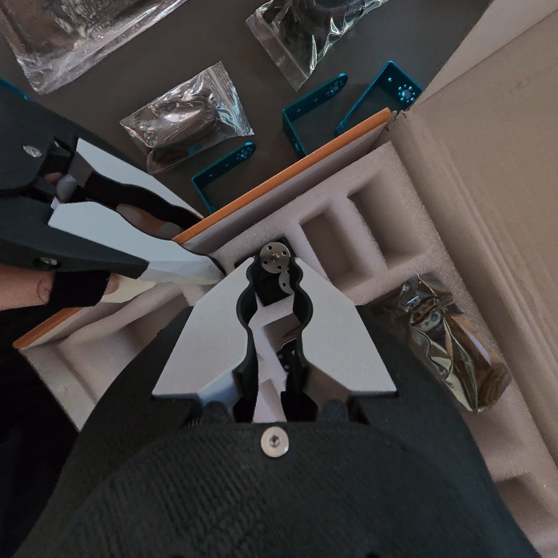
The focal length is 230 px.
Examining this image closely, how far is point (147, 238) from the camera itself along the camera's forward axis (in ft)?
0.425

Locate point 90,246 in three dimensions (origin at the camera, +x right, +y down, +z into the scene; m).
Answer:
(-0.083, -0.014, 0.103)

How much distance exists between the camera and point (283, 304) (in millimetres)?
168

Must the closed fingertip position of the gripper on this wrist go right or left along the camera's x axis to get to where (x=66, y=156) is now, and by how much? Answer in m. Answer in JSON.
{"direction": "left", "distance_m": 0.108}

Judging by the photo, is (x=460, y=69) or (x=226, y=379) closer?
(x=226, y=379)

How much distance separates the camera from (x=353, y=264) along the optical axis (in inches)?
6.69

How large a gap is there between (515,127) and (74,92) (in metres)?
0.349

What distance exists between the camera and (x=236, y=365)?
0.232ft

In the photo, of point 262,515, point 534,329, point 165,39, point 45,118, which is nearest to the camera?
point 262,515

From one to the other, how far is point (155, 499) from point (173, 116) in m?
0.261

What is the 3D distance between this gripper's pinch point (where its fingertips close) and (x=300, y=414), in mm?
114

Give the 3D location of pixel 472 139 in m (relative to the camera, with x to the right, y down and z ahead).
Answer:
(0.109, -0.078, 0.131)

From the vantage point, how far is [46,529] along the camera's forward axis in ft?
0.138

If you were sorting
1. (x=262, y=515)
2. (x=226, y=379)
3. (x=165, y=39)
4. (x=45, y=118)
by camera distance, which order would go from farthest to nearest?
(x=165, y=39) → (x=45, y=118) → (x=226, y=379) → (x=262, y=515)

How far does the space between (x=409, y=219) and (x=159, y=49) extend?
0.269 m

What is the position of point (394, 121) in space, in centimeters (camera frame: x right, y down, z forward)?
(7.0, -9.5, 14.2)

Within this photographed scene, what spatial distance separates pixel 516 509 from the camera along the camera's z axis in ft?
0.602

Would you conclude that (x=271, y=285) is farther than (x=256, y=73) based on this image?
No

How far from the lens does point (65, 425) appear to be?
0.794 ft

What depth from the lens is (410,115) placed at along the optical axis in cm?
13.7

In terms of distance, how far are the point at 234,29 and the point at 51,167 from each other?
20.9 centimetres

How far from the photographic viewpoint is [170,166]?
0.712ft

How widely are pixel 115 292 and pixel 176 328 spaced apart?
8.8cm

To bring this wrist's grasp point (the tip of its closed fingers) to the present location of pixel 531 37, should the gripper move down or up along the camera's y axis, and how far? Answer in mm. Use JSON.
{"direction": "up", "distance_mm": 108}

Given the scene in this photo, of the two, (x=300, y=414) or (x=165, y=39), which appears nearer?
(x=300, y=414)

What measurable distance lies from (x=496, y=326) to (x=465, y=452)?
143 mm

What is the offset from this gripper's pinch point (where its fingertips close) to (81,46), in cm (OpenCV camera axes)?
(-18.2, -20.3, 6.4)
